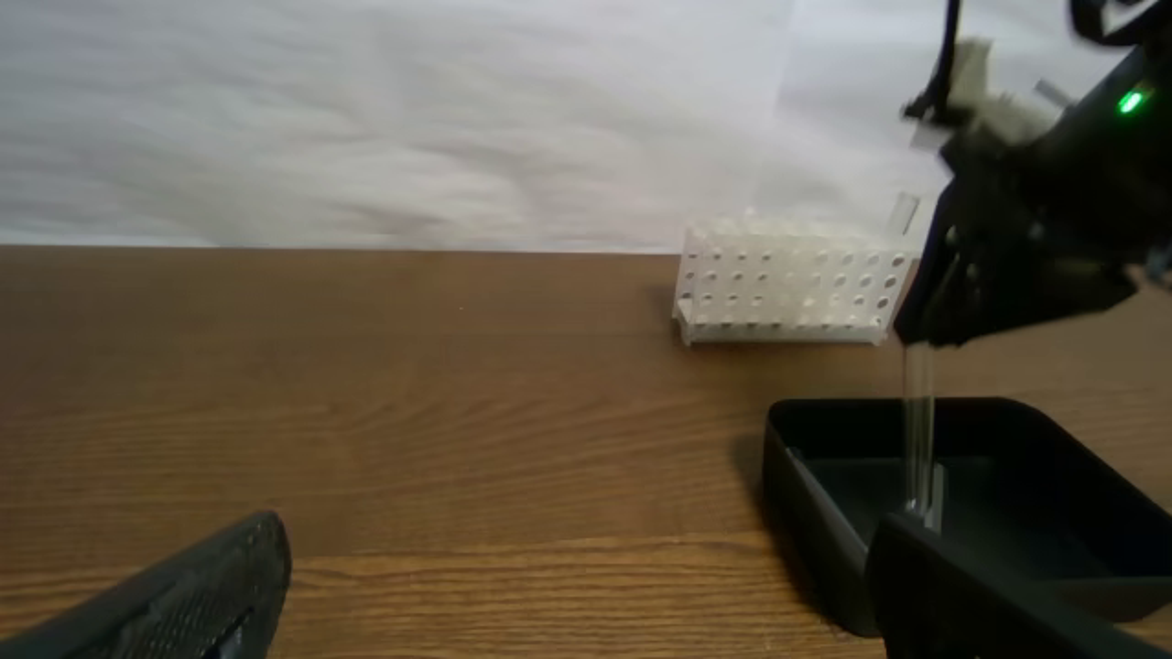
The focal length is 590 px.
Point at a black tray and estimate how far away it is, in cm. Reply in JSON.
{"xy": [1048, 513], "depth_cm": 34.8}
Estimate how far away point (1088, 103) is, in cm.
22.5
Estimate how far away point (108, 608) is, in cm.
6.6
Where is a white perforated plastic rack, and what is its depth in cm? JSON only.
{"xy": [788, 280], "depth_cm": 47.8}
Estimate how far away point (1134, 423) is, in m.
0.438
